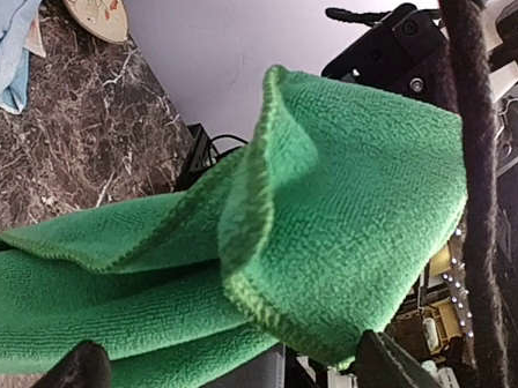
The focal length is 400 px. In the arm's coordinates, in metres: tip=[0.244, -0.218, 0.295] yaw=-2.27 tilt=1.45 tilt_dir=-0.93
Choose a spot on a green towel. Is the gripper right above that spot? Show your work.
Green towel: at (349, 217)
Where the gripper would land: (234, 359)
Error right in the image ~ -0.011 m (measured in the arm's xy plane; from this camera angle, the point appears right of the landing spot)
Error up in the image ~ 0.024 m
Image right, in the arm's axes = (cos(yaw), sin(yaw)) = (cos(-2.27), sin(-2.27)) = (-0.644, -0.765)
Image up, in the arm's axes = (-sin(yaw), cos(yaw)) = (0.765, -0.644)
Move = error right * image right + error up * image up = -0.011 * (-0.644, -0.765) + 0.024 * (0.765, -0.644) = (0.025, -0.007) m
Goal = tip + move = (0.244, -0.218) + (0.025, -0.007) = (0.269, -0.225) m
Distance to move = sqrt(0.025**2 + (-0.007)**2) = 0.026 m
Lined up (within 0.02 m)? 0.026 >= 0.02, so no
